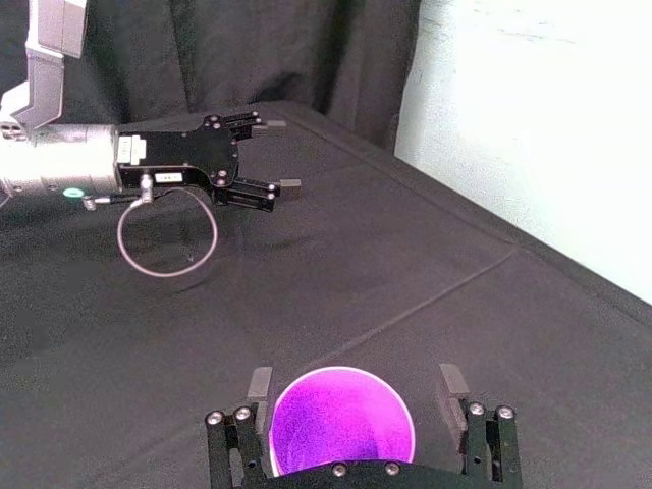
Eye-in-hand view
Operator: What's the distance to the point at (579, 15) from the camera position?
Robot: Around 59.4 centimeters
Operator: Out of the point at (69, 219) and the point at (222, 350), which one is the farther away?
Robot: The point at (69, 219)
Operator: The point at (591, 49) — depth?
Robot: Around 59.3 centimeters
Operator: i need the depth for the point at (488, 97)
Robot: Around 76.3 centimeters
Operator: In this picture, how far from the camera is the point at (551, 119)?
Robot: Around 67.5 centimeters
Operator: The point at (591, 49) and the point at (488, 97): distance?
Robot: Around 19.1 centimeters
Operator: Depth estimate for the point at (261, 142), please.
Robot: Around 65.9 centimeters
